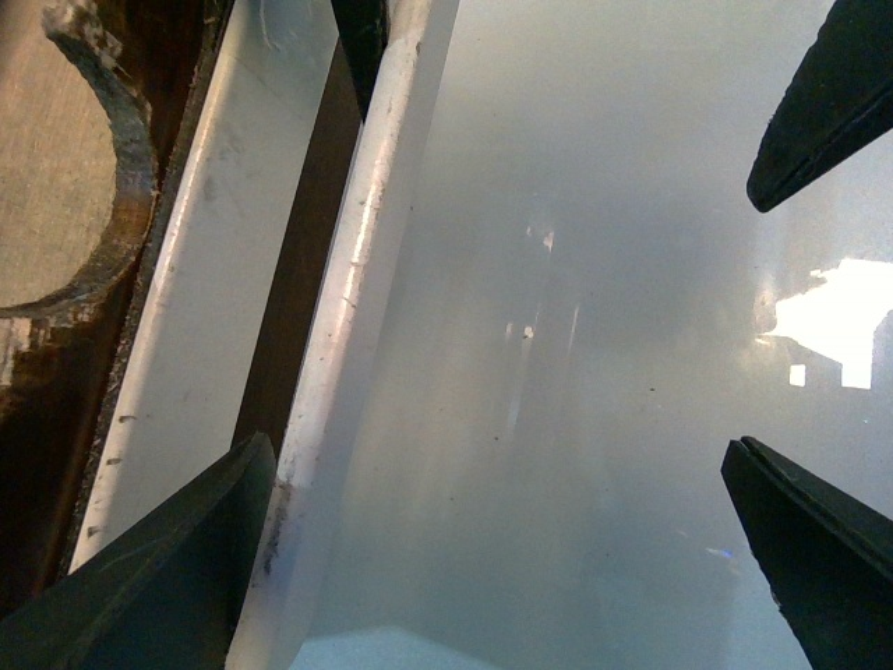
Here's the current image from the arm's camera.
What's the spacing between the jaw tips and the white bar handle seen at (356,321)? Reply in plain English.
Close to 3.7 cm.
